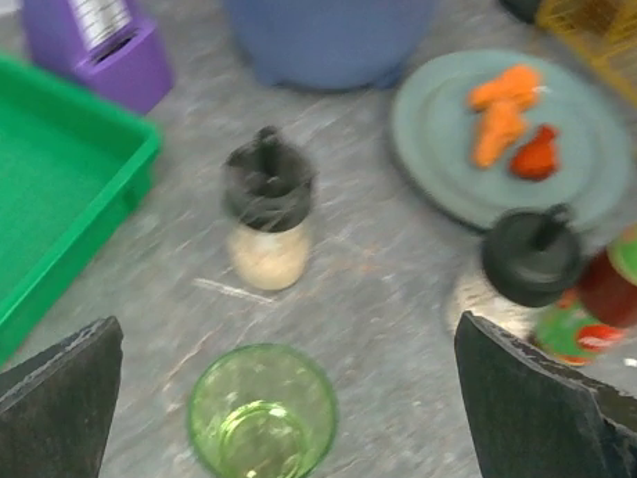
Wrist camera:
1. Position of the bottle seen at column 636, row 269 w.r.t. the fingertips, camera axes x right, y down, z forward, in m.
(0.197, -0.011, 0.192)
